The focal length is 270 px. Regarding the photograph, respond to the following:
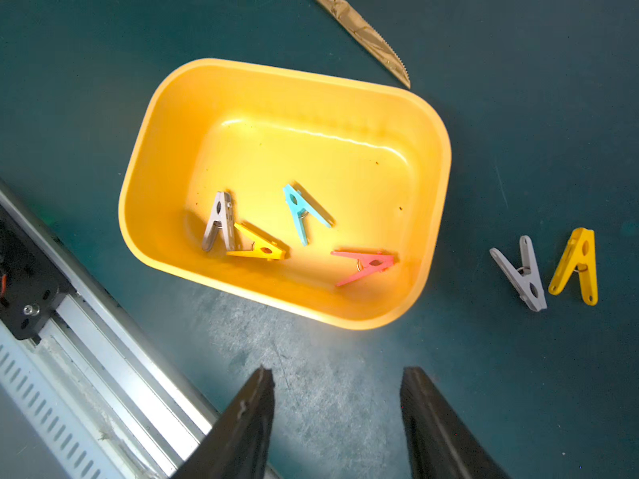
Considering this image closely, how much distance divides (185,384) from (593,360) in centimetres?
35.5

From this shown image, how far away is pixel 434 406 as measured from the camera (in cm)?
7.0

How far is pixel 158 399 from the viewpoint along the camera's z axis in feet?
0.868

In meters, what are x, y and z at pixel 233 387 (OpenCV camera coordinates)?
(-0.080, 0.129, 0.255)

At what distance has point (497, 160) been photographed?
24.3 centimetres

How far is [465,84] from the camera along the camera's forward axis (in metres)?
0.257

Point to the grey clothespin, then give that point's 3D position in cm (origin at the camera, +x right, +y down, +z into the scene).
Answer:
(219, 221), at (-9.8, -1.7, 26.7)

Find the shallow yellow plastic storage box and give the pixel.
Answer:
[272, 92]

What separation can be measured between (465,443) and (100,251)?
0.359 metres

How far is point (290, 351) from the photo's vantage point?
0.824 feet

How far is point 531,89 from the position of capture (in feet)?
0.808

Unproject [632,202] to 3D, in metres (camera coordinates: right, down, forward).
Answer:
(0.267, -0.029, 0.221)

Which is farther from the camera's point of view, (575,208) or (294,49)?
(294,49)

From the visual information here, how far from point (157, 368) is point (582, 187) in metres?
0.422

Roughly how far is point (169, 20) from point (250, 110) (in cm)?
16.8

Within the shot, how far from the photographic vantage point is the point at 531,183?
23.5cm

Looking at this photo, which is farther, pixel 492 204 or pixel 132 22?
pixel 132 22

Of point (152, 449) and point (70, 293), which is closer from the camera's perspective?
point (152, 449)

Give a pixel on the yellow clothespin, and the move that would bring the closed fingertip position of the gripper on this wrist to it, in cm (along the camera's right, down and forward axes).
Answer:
(258, 244), offset (-6.5, -4.6, 16.2)

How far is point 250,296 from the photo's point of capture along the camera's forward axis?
192mm
